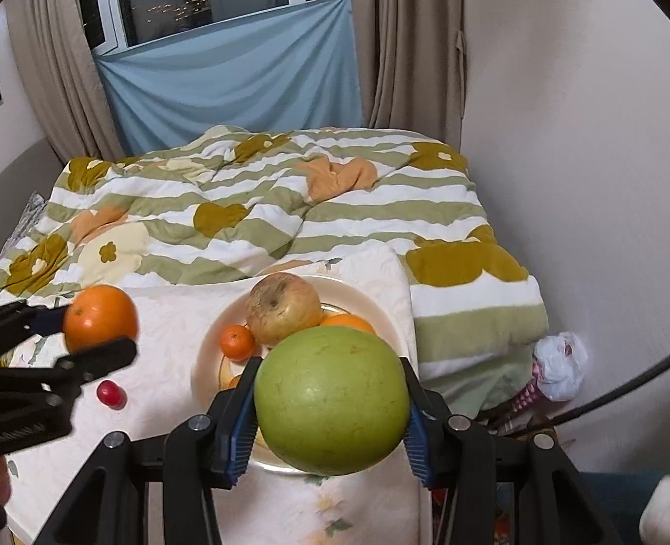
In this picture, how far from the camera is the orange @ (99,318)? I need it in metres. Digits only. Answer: 0.129
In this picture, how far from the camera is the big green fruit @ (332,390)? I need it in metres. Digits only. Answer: 0.078
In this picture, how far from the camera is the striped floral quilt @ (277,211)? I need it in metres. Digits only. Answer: 0.696
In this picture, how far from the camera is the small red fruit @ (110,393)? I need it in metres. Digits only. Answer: 0.239
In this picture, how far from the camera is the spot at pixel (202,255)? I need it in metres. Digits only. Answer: 0.602
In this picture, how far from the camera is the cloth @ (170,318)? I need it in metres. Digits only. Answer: 0.331
